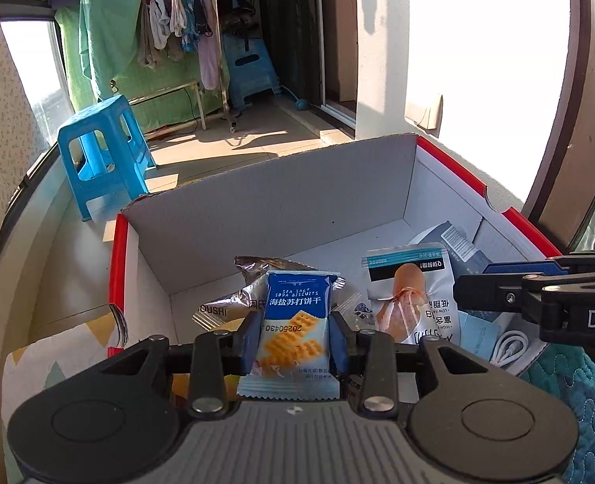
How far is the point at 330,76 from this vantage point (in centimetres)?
149.5

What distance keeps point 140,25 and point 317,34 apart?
96.8 centimetres

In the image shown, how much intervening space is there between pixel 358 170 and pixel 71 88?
198.3 centimetres

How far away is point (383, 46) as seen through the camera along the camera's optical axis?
0.752 metres

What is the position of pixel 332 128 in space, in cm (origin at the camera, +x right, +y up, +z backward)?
(18.0, 58.1, -141.4)

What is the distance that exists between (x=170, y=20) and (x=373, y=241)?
4.957 ft

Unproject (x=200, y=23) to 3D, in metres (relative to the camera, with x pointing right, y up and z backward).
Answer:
(-0.492, 1.129, -1.134)

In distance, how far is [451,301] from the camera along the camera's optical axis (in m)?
0.182

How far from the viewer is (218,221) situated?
0.237m

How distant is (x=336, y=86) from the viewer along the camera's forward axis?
152.7 cm

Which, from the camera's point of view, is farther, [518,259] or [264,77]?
[264,77]

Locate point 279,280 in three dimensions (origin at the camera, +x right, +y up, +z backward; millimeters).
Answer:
(-11, -24, -182)

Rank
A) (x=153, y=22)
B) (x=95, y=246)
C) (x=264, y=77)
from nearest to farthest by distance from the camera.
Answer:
(x=95, y=246)
(x=153, y=22)
(x=264, y=77)

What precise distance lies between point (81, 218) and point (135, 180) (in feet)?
1.202

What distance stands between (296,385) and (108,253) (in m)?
1.058

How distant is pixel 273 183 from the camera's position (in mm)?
236

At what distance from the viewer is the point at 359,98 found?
0.999m

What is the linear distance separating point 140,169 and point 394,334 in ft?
4.032

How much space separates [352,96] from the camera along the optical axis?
158.6 cm

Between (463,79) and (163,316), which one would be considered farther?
(463,79)

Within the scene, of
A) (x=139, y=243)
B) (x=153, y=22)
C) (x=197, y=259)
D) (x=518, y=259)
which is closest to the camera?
(x=518, y=259)

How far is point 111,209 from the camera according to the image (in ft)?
3.651

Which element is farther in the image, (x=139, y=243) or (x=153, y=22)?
(x=153, y=22)
